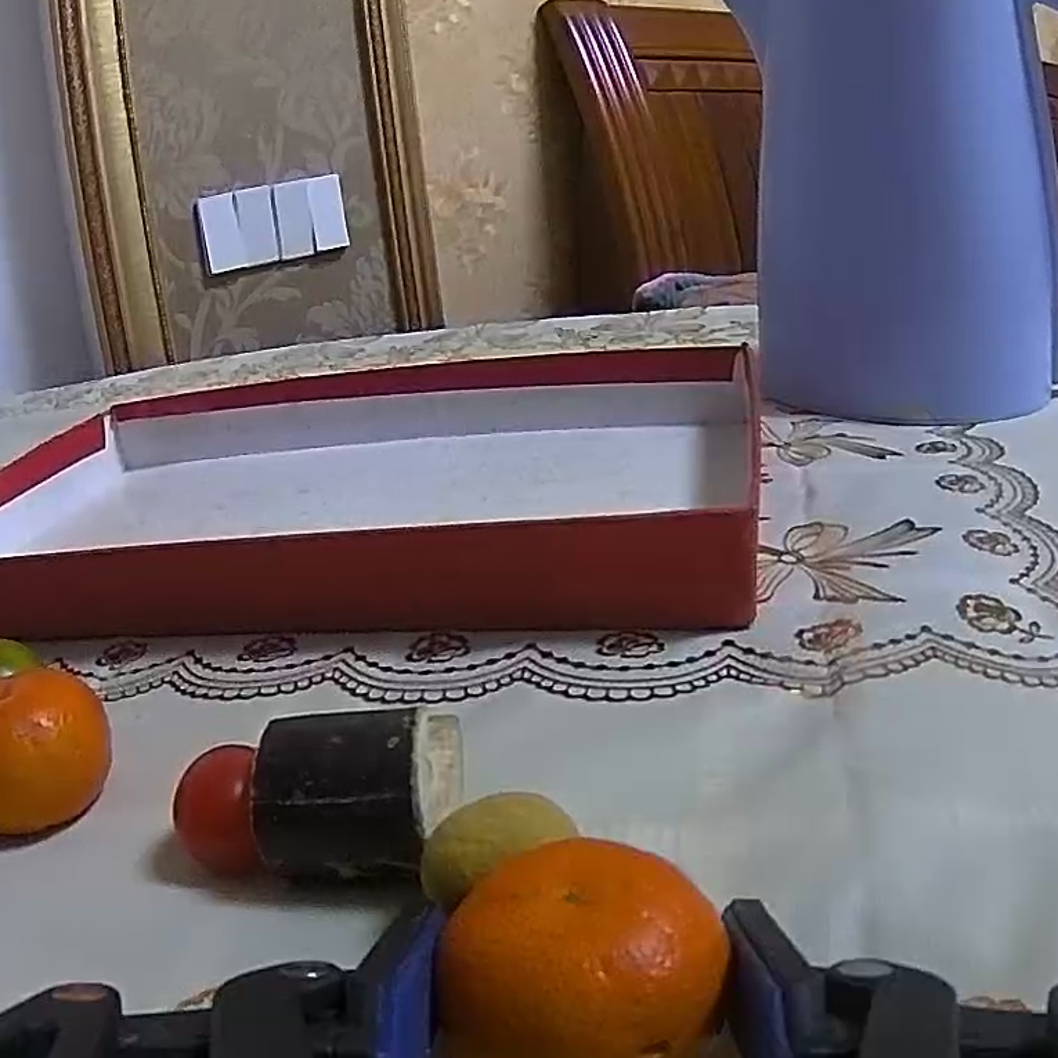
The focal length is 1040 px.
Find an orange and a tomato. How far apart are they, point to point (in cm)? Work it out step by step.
Orange: at (582, 993), depth ≈ 11.2 cm
Tomato: at (215, 806), depth ≈ 19.5 cm
Offset across the image ≈ 7.3 cm
Depth offset = 19.5 - 11.2 = 8.3 cm
Distance = √(offset across the image² + depth offset²) = √(7.3² + 8.3²) = 11.1 cm
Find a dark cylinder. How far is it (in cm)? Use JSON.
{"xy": [343, 797], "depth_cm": 18.2}
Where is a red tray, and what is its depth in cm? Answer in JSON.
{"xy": [336, 594], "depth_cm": 28.7}
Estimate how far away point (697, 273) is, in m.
1.296
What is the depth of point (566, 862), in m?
0.126
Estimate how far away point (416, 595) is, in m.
0.284
